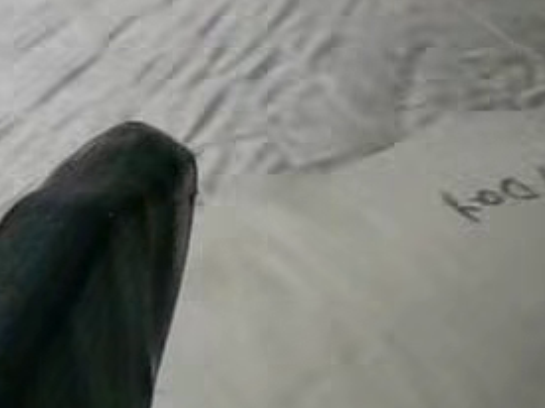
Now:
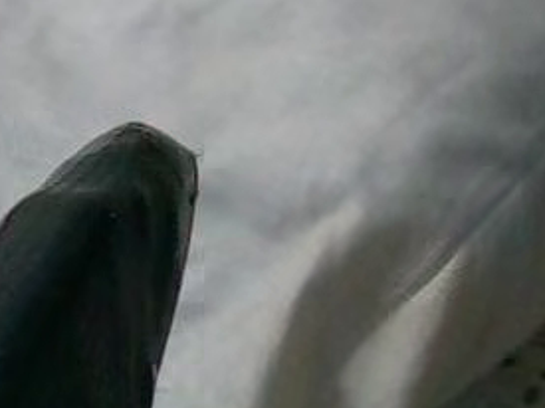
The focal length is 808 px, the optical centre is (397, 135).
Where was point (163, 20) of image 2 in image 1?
out of view
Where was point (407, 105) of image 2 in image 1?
out of view
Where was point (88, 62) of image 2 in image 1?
out of view
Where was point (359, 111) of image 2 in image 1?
out of view
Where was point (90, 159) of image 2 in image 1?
on the gripper
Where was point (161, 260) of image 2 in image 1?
on the gripper
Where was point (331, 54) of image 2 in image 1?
out of view
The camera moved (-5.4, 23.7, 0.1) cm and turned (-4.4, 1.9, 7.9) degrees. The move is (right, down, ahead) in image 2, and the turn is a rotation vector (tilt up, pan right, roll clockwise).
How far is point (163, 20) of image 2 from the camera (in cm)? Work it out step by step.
In image 1: out of view, so can't triangulate
Depth by eye ~ 23.2 cm
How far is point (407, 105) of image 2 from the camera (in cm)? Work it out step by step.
In image 1: out of view, so can't triangulate
Depth by eye ~ 19.9 cm
